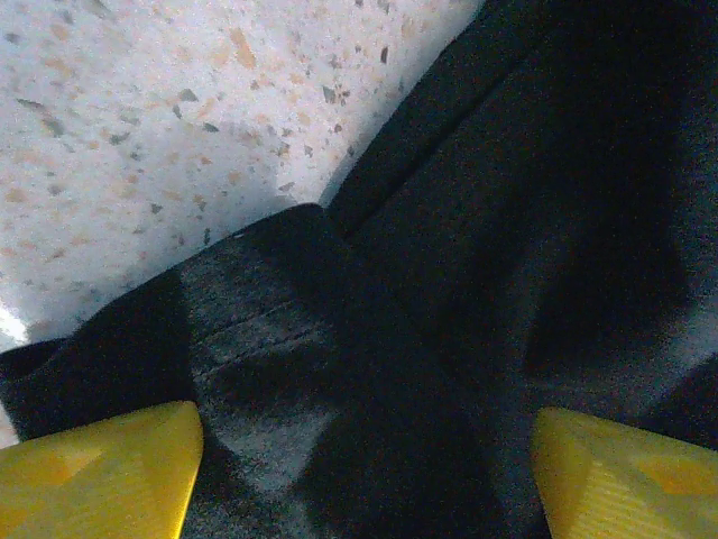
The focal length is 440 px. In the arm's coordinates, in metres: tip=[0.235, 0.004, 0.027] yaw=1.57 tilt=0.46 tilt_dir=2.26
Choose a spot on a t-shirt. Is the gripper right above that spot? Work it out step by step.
T-shirt: pixel (449, 281)
Going straight down, the gripper lands at: (362, 425)
Gap right in the picture ≈ 0.029 m
Gap up in the picture ≈ 0.027 m
Picture right, in the arm's axes = (cos(yaw), sin(yaw)) = (cos(1.57), sin(1.57)) = (0.001, 1.000)
Picture up, in the arm's axes = (-sin(yaw), cos(yaw)) = (-1.000, 0.001)
Move = gap right * picture right + gap up * picture up = 0.029 * (0.001, 1.000) + 0.027 * (-1.000, 0.001) = (-0.027, 0.029) m
Goal = tip + move = (0.235, 0.004) + (-0.027, 0.029) = (0.208, 0.033) m
Length of the move = sqrt((-0.027)^2 + 0.029^2) = 0.040 m
Lined up (within 0.02 m)? 0.040 >= 0.02, so no
